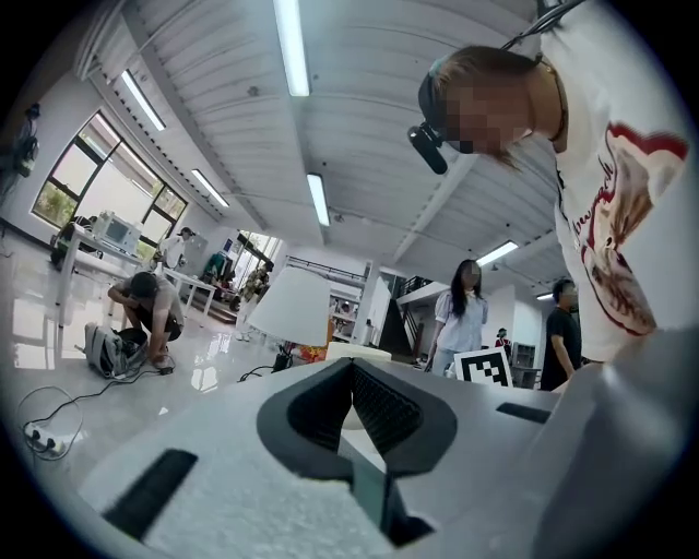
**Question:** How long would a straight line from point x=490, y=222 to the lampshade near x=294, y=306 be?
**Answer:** 3.13 meters

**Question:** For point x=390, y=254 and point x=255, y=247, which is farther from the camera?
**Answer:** point x=255, y=247

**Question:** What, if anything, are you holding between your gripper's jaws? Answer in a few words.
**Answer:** Nothing that I can see.

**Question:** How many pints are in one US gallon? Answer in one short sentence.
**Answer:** There are eight pints in one US gallon.

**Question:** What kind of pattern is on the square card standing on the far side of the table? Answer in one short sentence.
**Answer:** It has a black and white blocky pattern, like a fiducial marker.

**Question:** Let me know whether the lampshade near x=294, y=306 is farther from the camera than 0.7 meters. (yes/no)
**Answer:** no

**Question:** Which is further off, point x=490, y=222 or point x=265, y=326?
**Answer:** point x=490, y=222

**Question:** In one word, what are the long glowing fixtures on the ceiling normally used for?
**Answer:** Lighting

